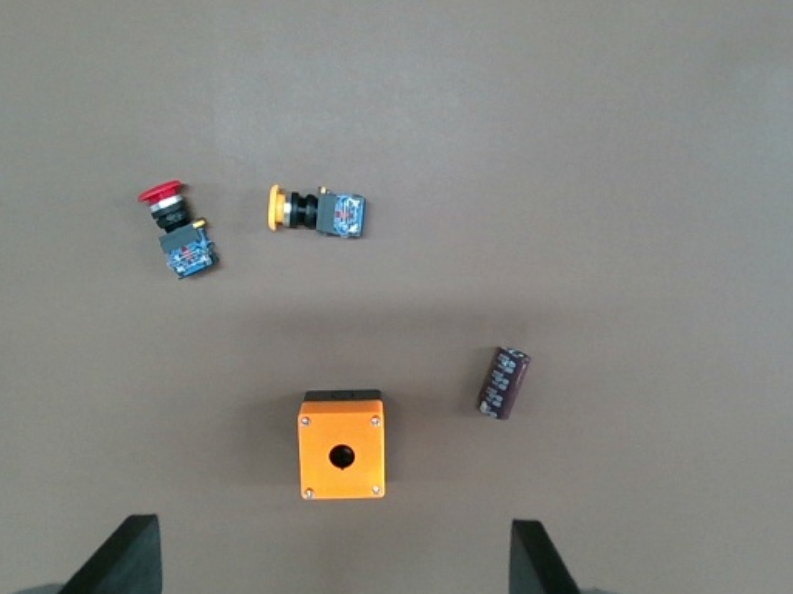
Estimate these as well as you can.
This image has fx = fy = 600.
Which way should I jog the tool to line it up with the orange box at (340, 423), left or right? left
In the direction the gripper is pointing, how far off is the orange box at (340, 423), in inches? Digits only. 13.1
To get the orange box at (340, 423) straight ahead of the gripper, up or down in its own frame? down
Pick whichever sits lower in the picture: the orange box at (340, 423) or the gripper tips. the gripper tips
